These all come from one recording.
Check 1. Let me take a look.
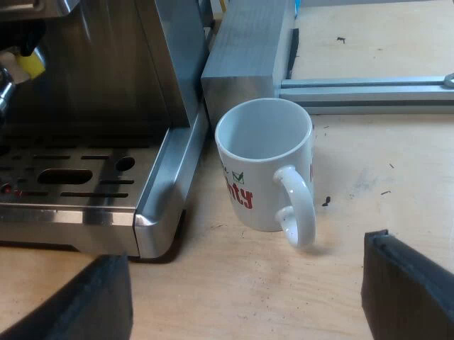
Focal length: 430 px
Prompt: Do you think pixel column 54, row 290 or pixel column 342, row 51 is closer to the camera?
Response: I'd say pixel column 54, row 290.

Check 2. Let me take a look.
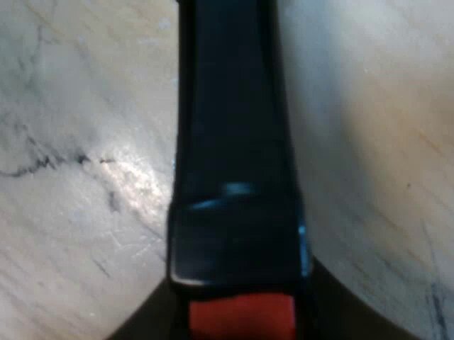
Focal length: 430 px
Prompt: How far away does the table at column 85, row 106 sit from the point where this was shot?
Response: 132 millimeters from the camera.

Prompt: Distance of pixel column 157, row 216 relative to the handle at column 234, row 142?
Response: About 58 millimeters.

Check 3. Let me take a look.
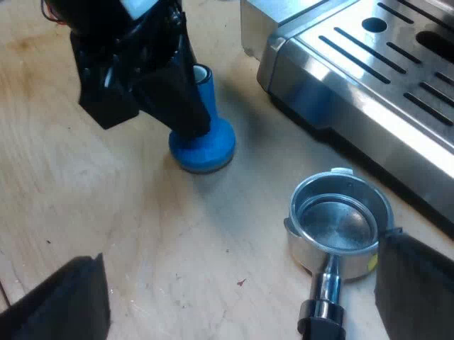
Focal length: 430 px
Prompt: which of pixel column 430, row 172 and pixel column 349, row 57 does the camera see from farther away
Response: Pixel column 349, row 57 is further.

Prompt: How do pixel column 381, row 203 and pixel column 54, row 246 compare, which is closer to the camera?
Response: Pixel column 381, row 203 is closer to the camera.

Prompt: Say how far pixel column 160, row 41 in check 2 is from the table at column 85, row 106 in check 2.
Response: Somewhere around 30 millimeters.

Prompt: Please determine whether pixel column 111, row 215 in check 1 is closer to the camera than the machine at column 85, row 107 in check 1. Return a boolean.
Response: True

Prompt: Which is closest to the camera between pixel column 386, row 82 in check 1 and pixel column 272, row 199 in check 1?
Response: It looks like pixel column 272, row 199 in check 1 is nearer.

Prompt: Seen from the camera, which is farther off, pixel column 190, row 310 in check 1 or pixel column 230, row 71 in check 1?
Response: It would be pixel column 230, row 71 in check 1.

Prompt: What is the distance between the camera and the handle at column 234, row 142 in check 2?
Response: Looks like 81 millimeters.

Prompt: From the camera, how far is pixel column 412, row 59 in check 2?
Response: It's about 119 millimeters away.

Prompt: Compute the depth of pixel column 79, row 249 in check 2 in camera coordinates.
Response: Somewhere near 135 millimeters.

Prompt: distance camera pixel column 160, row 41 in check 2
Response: 128 millimeters, roughly.

